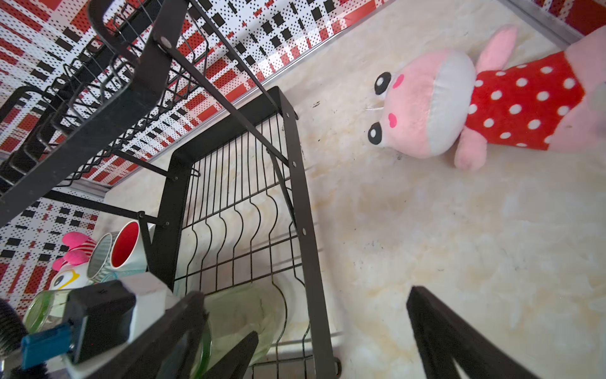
Input: Estimate how far from the lens point x=285, y=232 is.
Output: About 31.3 centimeters from the camera.
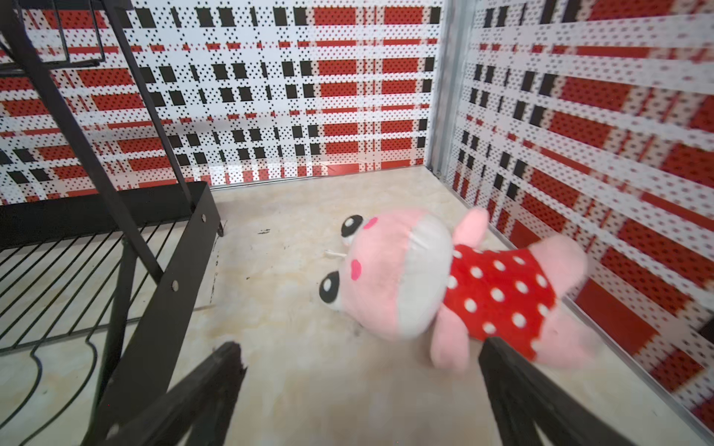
Input: Estimate how far from the lens point x=356, y=177 is.
Output: About 48.7 centimeters from the camera.
